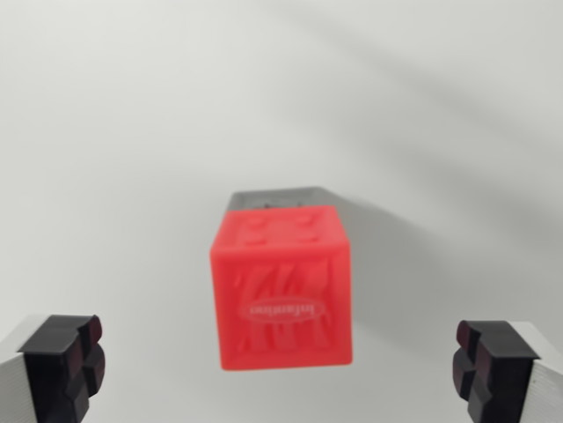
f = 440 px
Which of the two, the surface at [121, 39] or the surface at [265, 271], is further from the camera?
surface at [121, 39]
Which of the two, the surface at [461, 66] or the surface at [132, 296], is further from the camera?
surface at [132, 296]
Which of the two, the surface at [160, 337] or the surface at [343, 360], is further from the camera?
surface at [160, 337]
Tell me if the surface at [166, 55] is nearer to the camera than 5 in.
No
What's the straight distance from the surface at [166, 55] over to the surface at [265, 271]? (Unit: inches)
5.8
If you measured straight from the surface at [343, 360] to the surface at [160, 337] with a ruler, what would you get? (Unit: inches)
6.5
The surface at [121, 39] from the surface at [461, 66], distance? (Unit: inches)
7.5
